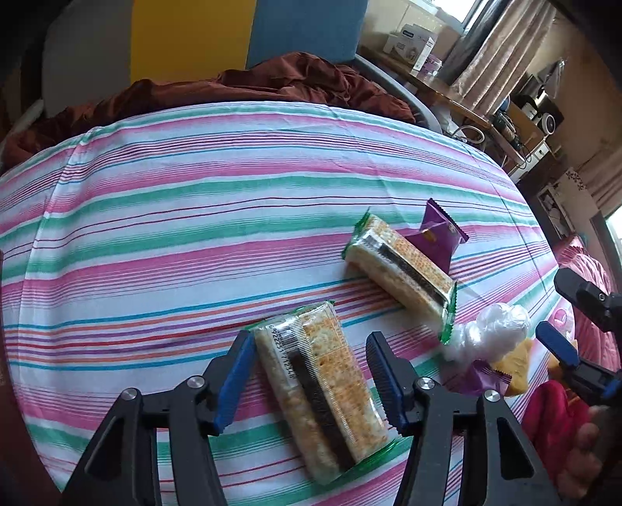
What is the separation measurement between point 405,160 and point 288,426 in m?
0.318

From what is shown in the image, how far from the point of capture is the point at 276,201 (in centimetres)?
18.5

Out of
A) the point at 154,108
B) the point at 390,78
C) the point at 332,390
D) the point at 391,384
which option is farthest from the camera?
the point at 390,78

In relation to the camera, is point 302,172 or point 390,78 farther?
point 390,78

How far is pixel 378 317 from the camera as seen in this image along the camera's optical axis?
16.6 cm

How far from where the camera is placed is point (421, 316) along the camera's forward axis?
0.165 meters

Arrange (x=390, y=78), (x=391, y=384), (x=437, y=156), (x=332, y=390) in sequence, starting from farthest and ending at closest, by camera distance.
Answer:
(x=390, y=78), (x=437, y=156), (x=332, y=390), (x=391, y=384)

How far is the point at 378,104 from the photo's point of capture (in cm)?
43.5

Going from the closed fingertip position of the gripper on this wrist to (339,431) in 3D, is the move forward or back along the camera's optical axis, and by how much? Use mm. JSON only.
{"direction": "back", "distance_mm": 26}

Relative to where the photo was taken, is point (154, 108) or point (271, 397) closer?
point (271, 397)

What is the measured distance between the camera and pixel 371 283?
177 millimetres

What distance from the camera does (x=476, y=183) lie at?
12.90 inches

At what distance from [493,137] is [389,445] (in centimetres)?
181.5

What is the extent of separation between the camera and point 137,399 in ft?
0.191

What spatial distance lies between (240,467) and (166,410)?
74mm

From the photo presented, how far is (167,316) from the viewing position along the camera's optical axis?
0.125 meters

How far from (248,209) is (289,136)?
115 millimetres

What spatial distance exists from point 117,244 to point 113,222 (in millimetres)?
23

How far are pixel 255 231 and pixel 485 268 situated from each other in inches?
10.32

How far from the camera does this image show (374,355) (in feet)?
0.342

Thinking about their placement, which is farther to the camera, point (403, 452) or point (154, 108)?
point (154, 108)

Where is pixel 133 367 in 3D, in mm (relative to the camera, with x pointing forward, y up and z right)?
(105, -56, -104)

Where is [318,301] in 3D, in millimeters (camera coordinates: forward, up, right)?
(158, -19, 6)

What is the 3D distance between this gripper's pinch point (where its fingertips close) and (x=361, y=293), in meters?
0.058

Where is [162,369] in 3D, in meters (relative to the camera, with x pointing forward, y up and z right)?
(0.111, -0.056, -0.085)

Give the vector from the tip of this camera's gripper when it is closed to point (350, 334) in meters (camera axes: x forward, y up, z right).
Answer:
(0.024, -0.007, 0.027)

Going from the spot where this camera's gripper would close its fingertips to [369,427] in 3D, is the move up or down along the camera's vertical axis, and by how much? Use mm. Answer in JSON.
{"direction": "down", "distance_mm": 51}
